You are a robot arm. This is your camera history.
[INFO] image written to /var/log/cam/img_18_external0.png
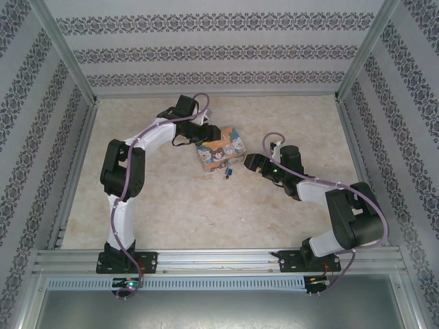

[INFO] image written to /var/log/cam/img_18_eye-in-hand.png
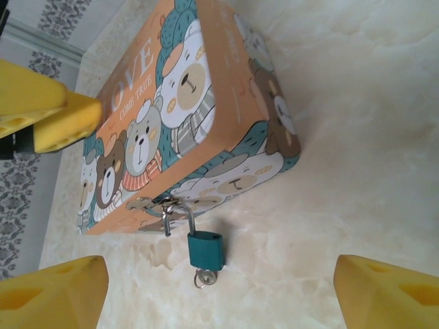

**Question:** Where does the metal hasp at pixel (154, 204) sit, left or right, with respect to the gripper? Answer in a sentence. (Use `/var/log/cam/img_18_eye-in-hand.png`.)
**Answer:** It's left for the metal hasp at pixel (154, 204).

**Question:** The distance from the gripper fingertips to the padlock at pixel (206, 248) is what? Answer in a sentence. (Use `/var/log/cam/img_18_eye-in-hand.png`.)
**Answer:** I estimate 91 millimeters.

